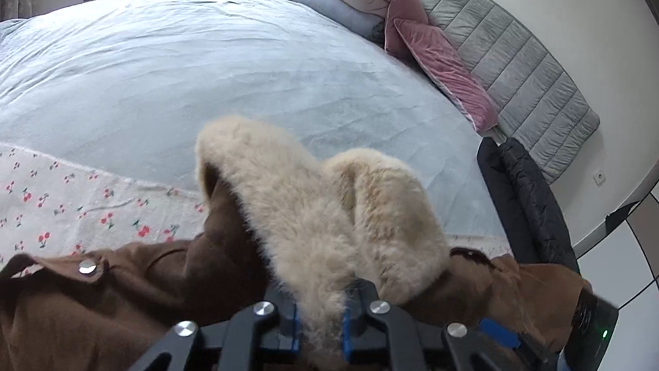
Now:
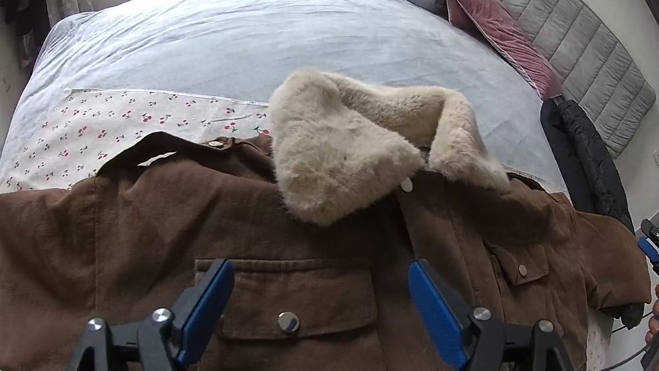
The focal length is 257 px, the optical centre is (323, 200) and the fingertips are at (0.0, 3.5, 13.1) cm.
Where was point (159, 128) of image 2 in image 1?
[36, 215]
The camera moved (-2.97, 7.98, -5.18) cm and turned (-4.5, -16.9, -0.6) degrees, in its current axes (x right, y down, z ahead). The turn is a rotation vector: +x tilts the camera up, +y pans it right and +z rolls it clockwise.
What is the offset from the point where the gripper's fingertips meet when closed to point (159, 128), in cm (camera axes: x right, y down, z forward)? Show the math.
In image 1: (36, 215)
Lens distortion: too large to triangulate
Estimated depth ≈ 23.7 cm
Right of the camera ≈ -18.3 cm
Down from the camera ≈ -8.0 cm
From the fingertips = (right, down, depth) - fingertips = (-18.3, -8.0, 23.7) - (0.0, 3.5, 13.1) = (-18.3, -11.5, 10.6) cm
Is that point where the fingertips would close? no
